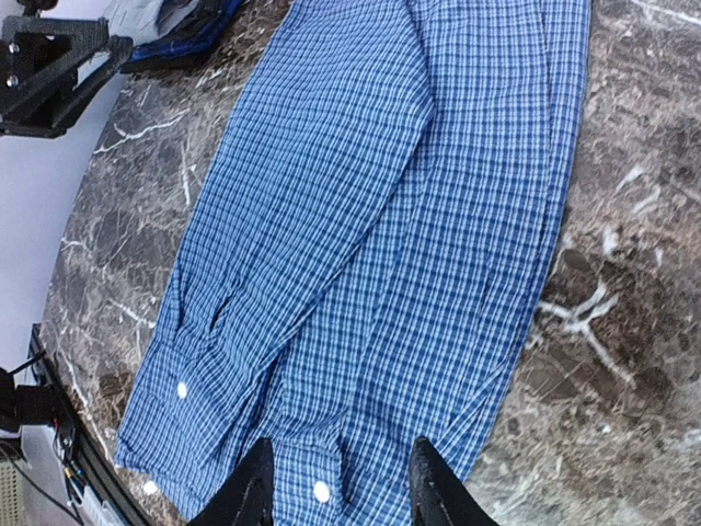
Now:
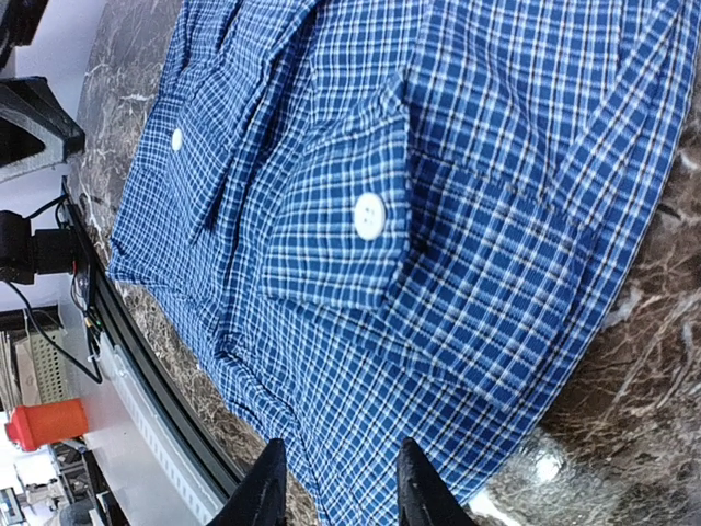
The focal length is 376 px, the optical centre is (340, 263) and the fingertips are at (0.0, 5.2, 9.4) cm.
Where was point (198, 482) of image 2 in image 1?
out of view
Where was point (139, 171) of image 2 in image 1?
[143, 393]
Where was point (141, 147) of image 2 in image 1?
[145, 377]
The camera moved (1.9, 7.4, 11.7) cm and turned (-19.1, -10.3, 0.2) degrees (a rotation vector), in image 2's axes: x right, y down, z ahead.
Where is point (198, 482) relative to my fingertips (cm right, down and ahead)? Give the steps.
Match in image 1: out of view, so can't triangulate
Depth by eye: about 24.7 cm
Right of the camera: about -11.2 cm
Down from the camera: about 17.3 cm
From the fingertips = (right, down, depth) - fingertips = (-11.2, 17.3, 24.7) - (0.0, 5.2, 9.4) = (-11.2, 12.1, 15.3) cm
Between the fingers? no
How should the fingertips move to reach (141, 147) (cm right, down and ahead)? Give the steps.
Match in image 1: (145, 377)
Lens distortion: too large to triangulate
Depth by eye: about 22.7 cm
Right of the camera: about -13.8 cm
Down from the camera: about -8.1 cm
From the fingertips = (right, down, depth) - fingertips = (-13.8, -8.1, 22.7) - (0.0, 5.2, 9.4) = (-13.8, -13.3, 13.3) cm
Between the fingers? no
